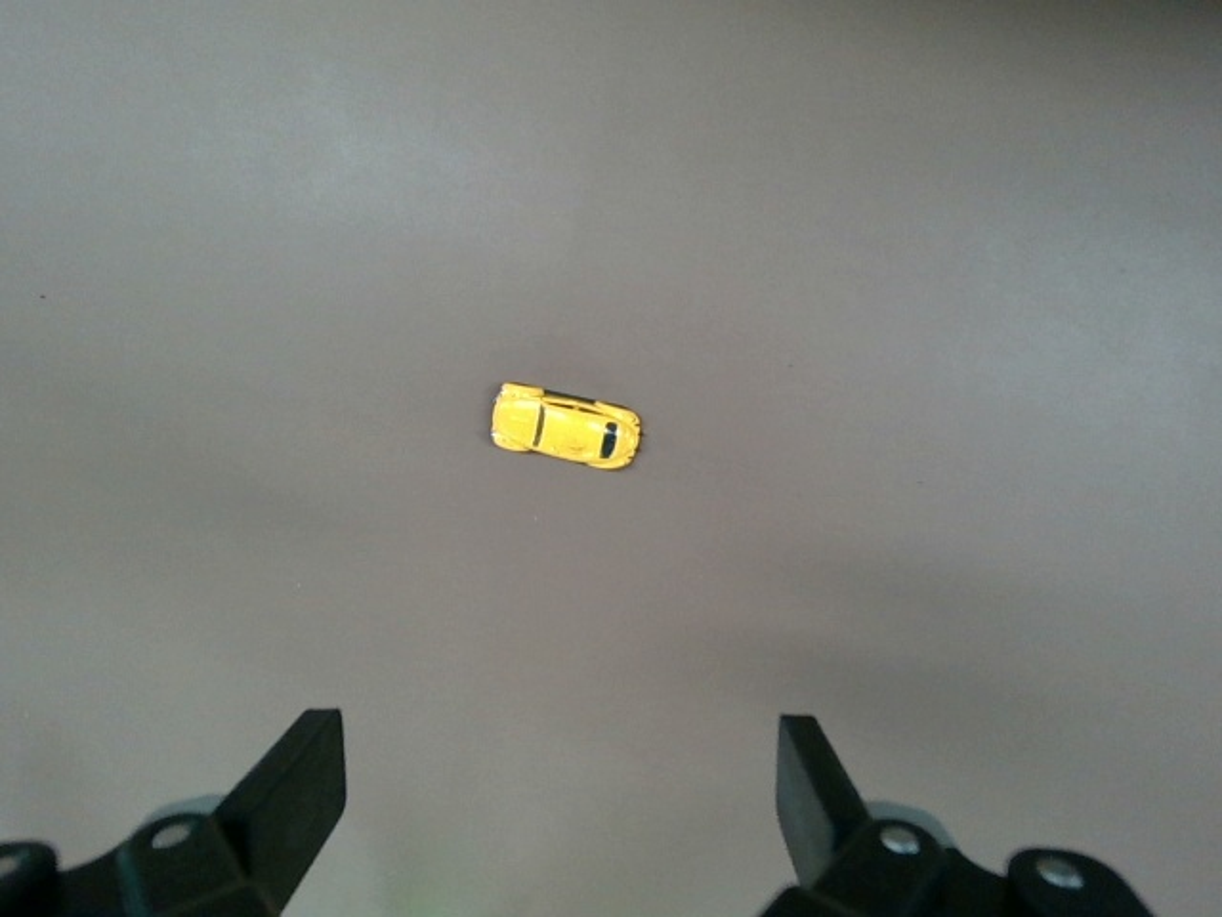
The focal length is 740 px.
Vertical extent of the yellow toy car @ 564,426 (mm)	38
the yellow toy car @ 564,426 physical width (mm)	45
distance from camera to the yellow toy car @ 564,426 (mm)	511
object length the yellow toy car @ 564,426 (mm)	105
